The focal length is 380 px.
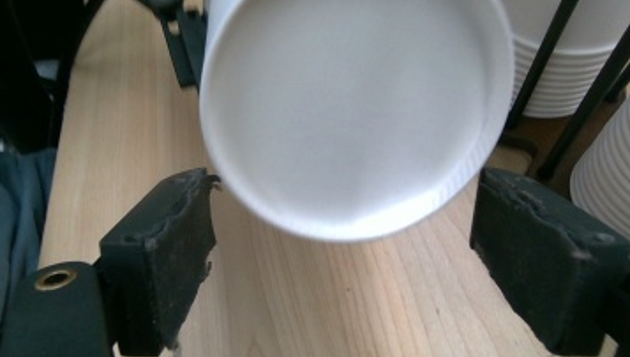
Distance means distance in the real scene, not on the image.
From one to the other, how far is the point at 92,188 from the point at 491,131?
0.26m

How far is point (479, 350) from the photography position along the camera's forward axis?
0.596 ft

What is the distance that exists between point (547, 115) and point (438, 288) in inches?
4.97

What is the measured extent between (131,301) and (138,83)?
0.960 feet

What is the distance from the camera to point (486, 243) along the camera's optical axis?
9.4 centimetres

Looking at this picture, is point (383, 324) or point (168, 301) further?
point (383, 324)

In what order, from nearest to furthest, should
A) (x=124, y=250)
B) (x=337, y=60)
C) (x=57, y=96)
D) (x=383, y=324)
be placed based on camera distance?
1. (x=124, y=250)
2. (x=337, y=60)
3. (x=383, y=324)
4. (x=57, y=96)

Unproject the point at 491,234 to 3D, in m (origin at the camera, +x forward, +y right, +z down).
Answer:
(0.092, 0.042, 0.013)

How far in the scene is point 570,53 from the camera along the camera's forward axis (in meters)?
0.19

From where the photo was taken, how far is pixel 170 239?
7.3 centimetres

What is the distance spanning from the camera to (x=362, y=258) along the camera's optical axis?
0.21m

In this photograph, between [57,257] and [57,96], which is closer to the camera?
[57,257]

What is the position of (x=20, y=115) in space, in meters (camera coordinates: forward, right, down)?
(0.405, -0.318, -0.068)

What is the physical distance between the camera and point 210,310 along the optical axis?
208 millimetres

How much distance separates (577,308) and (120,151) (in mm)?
287

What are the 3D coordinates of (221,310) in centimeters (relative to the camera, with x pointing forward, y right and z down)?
(20.7, -5.1, 7.1)

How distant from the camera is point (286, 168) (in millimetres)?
103

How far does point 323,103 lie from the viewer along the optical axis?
0.312 feet

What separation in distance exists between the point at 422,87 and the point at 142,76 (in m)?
0.29

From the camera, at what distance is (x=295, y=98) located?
9.4 cm

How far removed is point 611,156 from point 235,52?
0.570 ft

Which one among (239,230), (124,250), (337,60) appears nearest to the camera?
(124,250)
